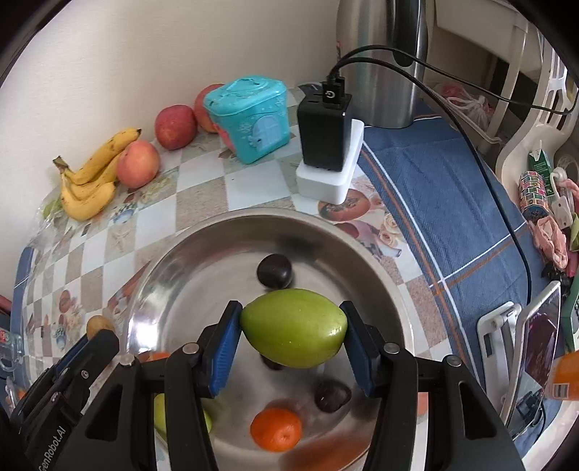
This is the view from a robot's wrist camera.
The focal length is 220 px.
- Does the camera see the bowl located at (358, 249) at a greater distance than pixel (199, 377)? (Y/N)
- Y
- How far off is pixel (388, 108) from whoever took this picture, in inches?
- From the lens, pixel (388, 108) is about 9.1 inches away.
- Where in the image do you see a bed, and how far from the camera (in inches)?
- I can't spot any bed.
